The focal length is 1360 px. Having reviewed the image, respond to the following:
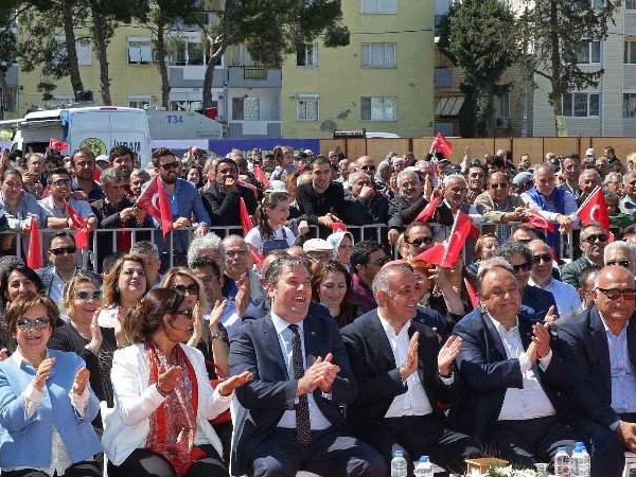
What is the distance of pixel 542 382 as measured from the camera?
835cm

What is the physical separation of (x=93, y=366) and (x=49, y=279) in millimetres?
2148

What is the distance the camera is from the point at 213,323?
9.01m

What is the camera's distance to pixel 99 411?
7.88 metres

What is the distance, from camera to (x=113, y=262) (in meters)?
9.39

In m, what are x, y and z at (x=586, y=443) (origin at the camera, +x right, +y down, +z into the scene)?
(1.62, 1.24, 8.22)

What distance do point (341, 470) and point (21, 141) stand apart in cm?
2318

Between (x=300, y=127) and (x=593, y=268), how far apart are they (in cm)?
5406

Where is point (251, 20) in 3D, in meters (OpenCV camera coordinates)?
(-2.42, -7.96, 49.91)

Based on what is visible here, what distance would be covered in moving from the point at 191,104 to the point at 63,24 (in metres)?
13.5

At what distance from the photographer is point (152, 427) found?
755 centimetres

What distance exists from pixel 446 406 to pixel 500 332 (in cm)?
63

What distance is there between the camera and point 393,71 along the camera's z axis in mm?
64488

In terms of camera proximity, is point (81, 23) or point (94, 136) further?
point (81, 23)

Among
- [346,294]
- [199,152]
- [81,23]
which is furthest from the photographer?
[81,23]

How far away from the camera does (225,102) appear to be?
6335 cm

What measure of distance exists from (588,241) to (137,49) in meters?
52.6

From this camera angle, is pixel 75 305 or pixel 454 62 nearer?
pixel 75 305

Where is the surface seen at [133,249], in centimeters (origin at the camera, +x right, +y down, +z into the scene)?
(-129, 8, 952)

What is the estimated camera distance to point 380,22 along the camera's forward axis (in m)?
64.3

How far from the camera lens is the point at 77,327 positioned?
858cm

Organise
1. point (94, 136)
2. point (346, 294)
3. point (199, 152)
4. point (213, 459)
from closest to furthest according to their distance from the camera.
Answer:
point (213, 459) < point (346, 294) < point (199, 152) < point (94, 136)

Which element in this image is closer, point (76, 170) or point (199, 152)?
point (76, 170)
